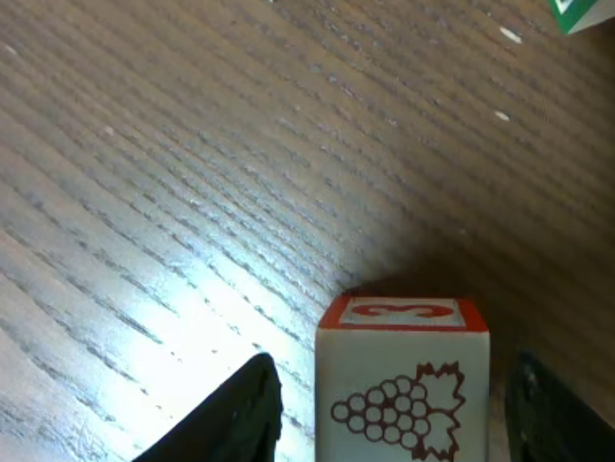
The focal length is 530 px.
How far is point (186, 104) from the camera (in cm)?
12.0
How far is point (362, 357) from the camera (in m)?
0.087
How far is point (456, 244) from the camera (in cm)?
11.7
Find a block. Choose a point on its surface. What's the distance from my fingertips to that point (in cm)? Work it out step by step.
Where the fingertips would meet: at (381, 398), depth ≈ 9.5 cm
Block: at (404, 390), depth ≈ 8.6 cm
Forward = object depth - fingertip depth = 8.6 - 9.5 = -0.9 cm
Right of the fingertips ≈ 0.4 cm
Down from the fingertips ≈ -0.4 cm
Distance = √(forward² + right² + down²) = √((-0.9)² + 0.4² + (-0.4)²) = 1.1 cm
